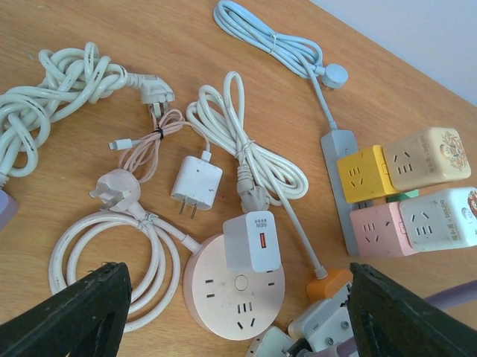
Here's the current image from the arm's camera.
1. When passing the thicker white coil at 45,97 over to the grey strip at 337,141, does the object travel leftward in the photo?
no
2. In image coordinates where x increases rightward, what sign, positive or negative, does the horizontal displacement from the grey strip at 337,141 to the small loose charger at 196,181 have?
negative
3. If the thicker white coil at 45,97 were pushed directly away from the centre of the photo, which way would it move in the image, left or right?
left
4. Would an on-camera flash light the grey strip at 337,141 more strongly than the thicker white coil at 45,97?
no
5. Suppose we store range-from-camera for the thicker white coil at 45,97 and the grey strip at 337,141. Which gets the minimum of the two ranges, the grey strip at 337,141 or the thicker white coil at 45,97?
the thicker white coil
